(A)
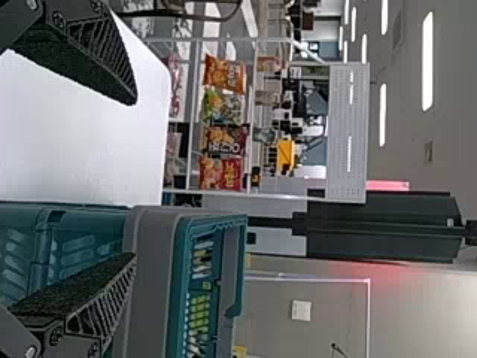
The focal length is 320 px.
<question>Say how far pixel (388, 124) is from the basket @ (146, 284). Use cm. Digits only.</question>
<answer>569</answer>
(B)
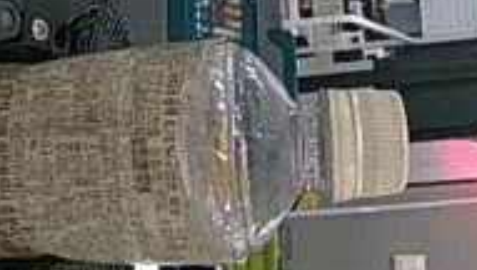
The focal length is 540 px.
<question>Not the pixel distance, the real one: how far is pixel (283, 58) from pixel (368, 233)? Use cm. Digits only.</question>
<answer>170</answer>
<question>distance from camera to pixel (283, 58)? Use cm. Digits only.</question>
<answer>58</answer>
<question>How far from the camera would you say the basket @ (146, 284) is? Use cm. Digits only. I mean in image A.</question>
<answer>27</answer>
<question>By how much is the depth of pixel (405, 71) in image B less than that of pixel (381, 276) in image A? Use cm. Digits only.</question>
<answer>50</answer>
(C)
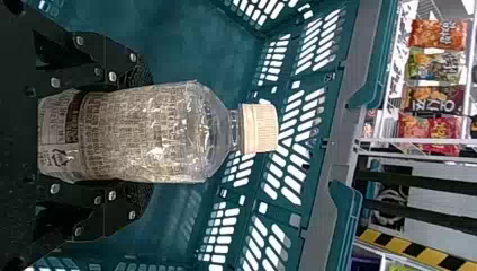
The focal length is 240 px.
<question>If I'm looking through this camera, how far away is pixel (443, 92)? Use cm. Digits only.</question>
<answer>101</answer>
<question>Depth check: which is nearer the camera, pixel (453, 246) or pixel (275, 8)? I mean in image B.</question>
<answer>pixel (275, 8)</answer>
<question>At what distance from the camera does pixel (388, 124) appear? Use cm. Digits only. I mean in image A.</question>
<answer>518</answer>
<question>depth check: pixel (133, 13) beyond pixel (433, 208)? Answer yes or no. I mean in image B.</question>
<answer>no</answer>
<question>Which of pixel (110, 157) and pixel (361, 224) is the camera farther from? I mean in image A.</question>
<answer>pixel (361, 224)</answer>
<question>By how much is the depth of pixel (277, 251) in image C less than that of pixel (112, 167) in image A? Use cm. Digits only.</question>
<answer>29</answer>
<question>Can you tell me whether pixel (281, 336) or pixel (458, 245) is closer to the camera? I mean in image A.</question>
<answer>pixel (458, 245)</answer>
